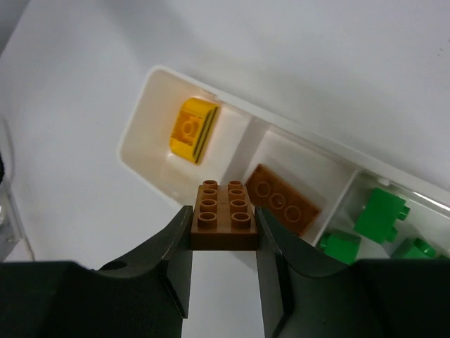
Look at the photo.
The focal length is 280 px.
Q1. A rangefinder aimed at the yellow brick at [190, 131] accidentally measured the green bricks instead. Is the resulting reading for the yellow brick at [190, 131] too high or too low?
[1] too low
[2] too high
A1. [1]

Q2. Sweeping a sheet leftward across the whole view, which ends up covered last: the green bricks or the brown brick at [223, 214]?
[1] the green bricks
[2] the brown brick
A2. [2]

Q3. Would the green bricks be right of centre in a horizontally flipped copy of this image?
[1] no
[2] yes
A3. [1]

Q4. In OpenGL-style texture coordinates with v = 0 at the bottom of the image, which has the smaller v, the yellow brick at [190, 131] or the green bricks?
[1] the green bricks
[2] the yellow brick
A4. [1]

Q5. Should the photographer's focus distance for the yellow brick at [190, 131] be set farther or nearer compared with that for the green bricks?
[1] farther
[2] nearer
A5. [1]

